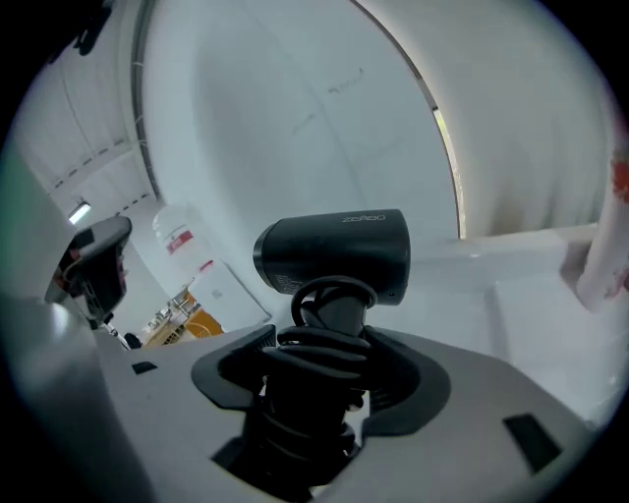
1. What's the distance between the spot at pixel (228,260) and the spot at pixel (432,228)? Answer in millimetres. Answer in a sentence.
The distance is about 1064 millimeters.
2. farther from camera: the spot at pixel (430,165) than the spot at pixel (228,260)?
No.
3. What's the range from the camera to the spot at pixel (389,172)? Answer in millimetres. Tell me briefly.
Roughly 273 millimeters from the viewpoint.
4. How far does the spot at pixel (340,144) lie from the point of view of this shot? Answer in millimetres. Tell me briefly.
Around 282 millimeters.
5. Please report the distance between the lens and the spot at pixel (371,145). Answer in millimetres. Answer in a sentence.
The spot at pixel (371,145) sits about 258 millimeters away.
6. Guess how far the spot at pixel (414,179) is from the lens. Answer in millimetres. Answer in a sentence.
The spot at pixel (414,179) sits about 257 millimeters away.
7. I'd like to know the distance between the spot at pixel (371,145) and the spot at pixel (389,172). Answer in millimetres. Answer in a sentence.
They're about 67 millimeters apart.
